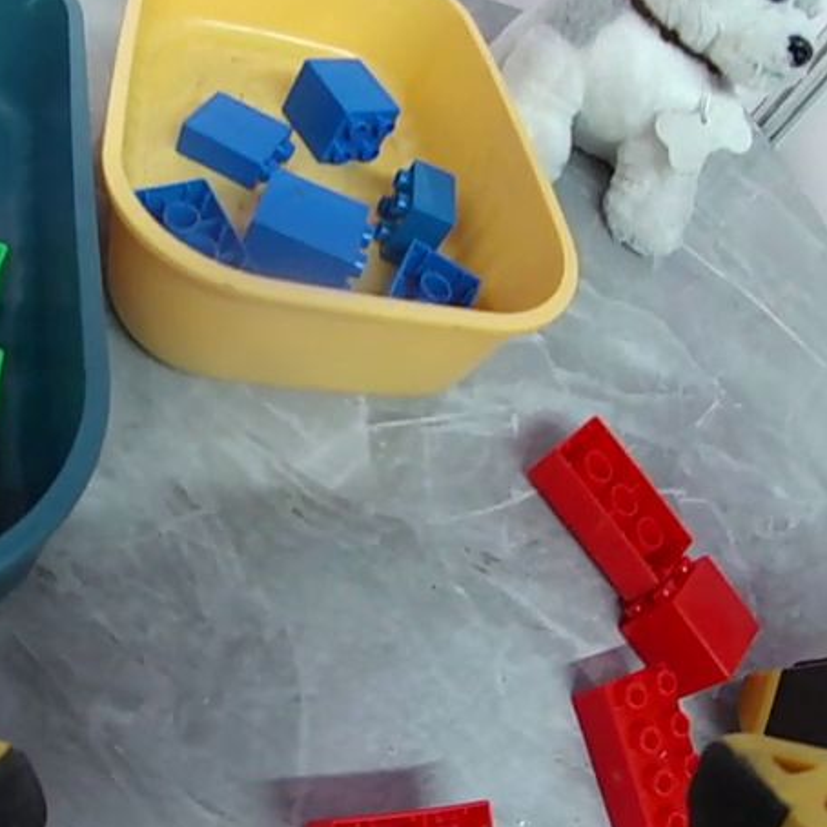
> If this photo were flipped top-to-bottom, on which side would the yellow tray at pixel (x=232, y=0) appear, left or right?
left
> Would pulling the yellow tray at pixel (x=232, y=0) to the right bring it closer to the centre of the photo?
yes
